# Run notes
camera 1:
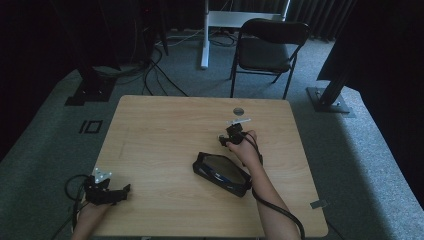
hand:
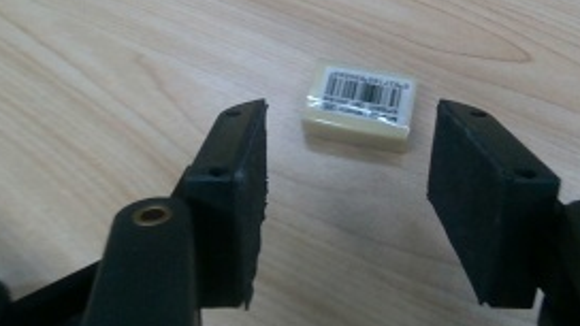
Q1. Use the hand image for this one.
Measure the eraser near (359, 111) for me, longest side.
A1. Around 3.2 cm

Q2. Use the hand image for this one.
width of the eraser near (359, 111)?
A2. Around 2.2 cm

